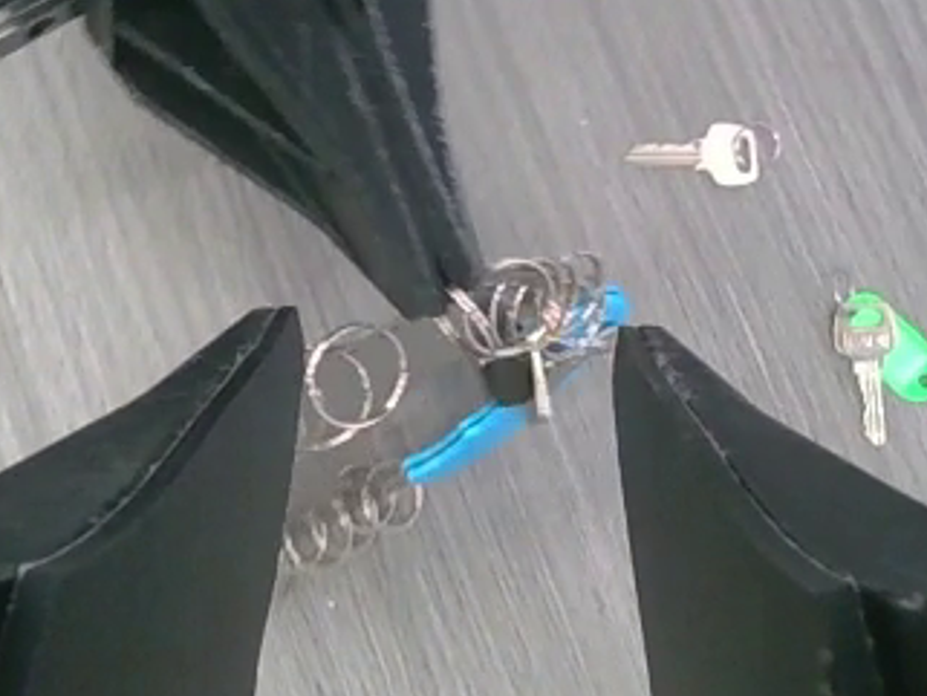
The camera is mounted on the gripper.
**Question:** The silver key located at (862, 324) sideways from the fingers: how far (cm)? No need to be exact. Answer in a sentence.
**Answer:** The sideways correction needed to align the end effector with the silver key located at (862, 324) is 15 cm to the right.

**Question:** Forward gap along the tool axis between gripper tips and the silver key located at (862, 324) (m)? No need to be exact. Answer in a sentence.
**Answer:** In the gripper's forward direction, the gap from the tips to the silver key located at (862, 324) measures 0.16 m.

